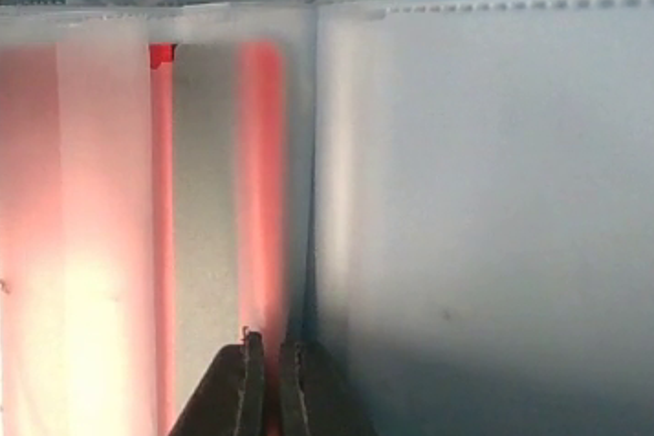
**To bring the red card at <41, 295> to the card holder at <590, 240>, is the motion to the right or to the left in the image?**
Right

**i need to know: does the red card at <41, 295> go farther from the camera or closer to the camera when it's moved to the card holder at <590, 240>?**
Closer

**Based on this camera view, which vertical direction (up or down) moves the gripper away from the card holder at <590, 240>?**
Down

